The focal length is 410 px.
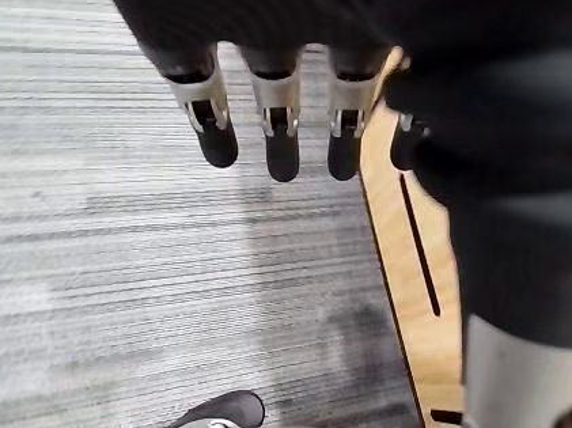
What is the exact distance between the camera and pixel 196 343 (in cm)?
53.7

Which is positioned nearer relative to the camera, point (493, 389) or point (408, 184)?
point (493, 389)

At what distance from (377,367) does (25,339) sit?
44.7 cm

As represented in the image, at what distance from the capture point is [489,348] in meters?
0.062

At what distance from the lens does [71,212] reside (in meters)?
0.590

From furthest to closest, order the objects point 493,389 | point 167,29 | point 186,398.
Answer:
point 186,398 → point 167,29 → point 493,389

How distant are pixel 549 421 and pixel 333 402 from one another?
19.98 inches

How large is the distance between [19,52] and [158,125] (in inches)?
8.57

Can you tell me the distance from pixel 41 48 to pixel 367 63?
714mm

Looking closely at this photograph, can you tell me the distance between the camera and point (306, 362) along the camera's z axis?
0.540 meters

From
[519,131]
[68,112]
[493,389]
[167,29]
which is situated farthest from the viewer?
[68,112]

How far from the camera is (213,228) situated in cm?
60.8

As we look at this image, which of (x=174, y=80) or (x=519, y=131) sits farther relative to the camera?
(x=174, y=80)

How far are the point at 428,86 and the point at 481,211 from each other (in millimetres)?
17

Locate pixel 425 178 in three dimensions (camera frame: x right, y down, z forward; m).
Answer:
(0.021, -0.005, 0.062)

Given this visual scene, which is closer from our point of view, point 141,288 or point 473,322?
point 473,322

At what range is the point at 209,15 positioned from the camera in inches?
3.14

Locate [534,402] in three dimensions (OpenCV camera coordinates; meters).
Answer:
(0.041, 0.031, 0.060)

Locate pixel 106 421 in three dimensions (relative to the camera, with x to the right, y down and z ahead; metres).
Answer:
(-0.213, 0.248, 0.486)

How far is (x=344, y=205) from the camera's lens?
65.0cm

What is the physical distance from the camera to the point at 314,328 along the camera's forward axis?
561 millimetres

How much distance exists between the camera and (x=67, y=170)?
61.3cm

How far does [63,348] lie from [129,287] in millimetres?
104
